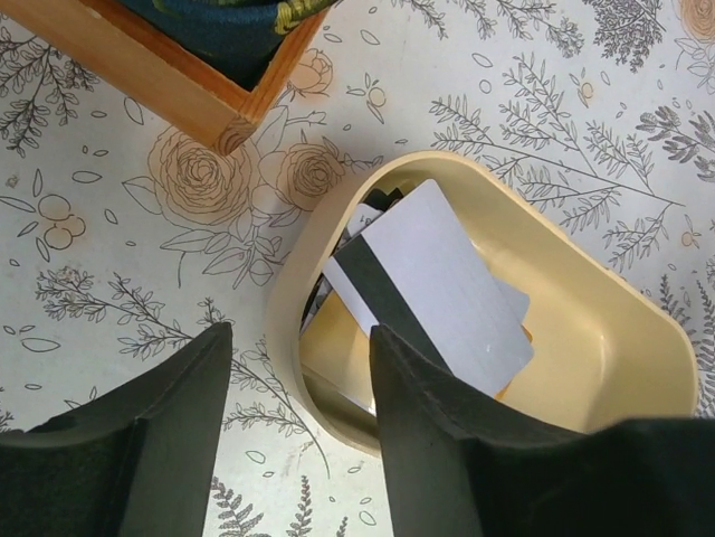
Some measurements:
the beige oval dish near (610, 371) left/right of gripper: right
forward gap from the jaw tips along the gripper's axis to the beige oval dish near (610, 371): 3.4 cm
